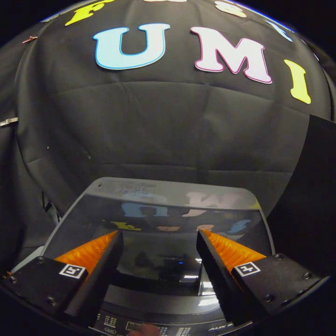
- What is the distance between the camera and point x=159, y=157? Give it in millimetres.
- approximately 597 millimetres
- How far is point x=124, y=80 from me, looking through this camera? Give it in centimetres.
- approximately 45.2 centimetres
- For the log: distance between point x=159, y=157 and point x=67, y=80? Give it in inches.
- approximately 21.8 inches
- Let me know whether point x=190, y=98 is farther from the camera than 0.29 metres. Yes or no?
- yes
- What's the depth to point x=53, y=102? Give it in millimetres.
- approximately 460 millimetres
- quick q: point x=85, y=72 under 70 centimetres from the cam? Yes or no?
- yes
